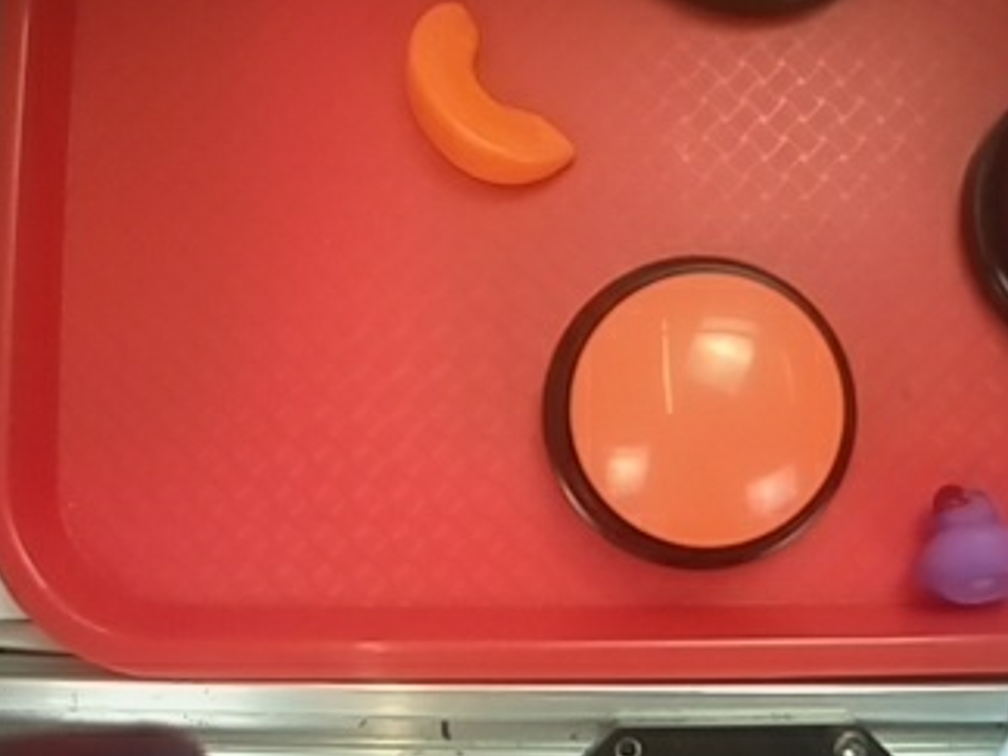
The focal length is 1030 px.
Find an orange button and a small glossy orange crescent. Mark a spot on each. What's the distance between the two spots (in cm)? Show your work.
Orange button: pixel (698, 409), depth: about 27.4 cm
Small glossy orange crescent: pixel (480, 101), depth: about 30.1 cm
Offset in the image plane: about 11.1 cm
Depth offset = 30.1 - 27.4 = 2.7 cm
Distance = sqrt(offset in the image plane^2 + depth offset^2) = sqrt(11.1^2 + 2.7^2) = 11.4 cm
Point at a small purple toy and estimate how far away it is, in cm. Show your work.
Pixel: (978, 552)
Edges: (963, 609), (992, 501)
Size in pixels = sqrt((992 - 963)^2 + (609 - 501)^2) = 112 px
Real size: about 3.2 cm
Distance from the camera = focal length * real size / size in pixels = 1030 * 3.2 / 112 = 29.4 cm
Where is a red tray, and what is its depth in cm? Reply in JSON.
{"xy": [256, 474], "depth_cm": 30.5}
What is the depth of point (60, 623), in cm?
29.4
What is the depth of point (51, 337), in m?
0.304
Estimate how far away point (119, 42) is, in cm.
31.2
